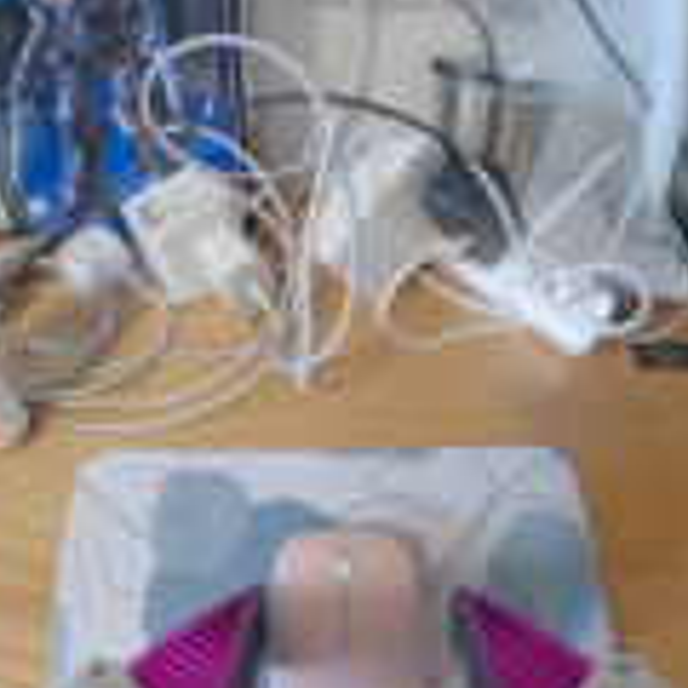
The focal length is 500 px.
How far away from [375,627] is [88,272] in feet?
0.99

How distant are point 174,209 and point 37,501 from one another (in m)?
0.19

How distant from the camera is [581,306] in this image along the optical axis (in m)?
0.27

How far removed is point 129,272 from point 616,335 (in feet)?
1.13

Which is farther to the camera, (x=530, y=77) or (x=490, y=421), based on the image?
(x=530, y=77)

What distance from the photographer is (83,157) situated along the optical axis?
30.9 centimetres

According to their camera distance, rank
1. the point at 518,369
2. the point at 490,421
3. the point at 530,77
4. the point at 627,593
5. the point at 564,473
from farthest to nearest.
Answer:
the point at 530,77 > the point at 518,369 > the point at 490,421 > the point at 564,473 > the point at 627,593

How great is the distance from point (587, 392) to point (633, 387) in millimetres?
37

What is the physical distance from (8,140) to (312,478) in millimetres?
328

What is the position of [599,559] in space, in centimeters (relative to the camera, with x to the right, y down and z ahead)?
(12.7, 10.3, 20.8)

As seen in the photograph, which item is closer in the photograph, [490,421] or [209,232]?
[490,421]

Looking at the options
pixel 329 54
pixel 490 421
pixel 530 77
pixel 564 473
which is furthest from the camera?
pixel 329 54

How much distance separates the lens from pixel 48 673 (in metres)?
0.16

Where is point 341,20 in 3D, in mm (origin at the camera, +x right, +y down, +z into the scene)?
(-3, -241, 313)

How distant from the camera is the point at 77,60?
0.827 ft

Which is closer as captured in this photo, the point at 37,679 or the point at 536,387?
the point at 37,679

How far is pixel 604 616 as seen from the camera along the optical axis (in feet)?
0.61

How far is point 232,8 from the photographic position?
0.805 feet

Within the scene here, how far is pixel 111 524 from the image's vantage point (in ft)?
0.71

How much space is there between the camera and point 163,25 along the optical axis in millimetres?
245

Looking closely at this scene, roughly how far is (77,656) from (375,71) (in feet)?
1.37

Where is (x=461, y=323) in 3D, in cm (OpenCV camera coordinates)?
(7.4, -1.4, 31.1)

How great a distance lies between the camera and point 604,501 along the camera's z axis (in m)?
0.23
